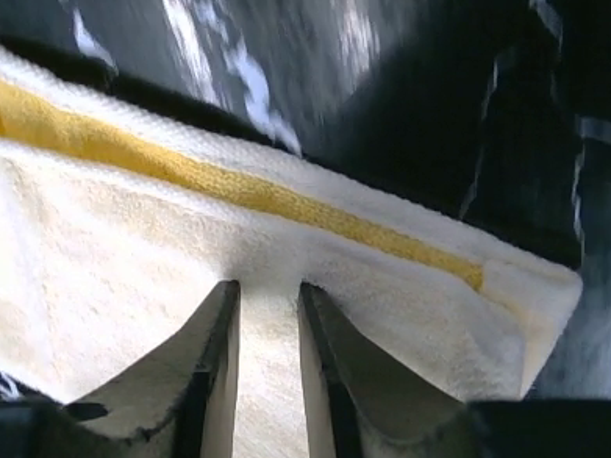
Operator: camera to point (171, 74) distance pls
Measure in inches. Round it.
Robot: 5
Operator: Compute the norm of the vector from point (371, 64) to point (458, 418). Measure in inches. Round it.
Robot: 3
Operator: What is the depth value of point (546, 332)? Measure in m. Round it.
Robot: 0.12
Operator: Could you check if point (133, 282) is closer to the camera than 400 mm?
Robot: yep
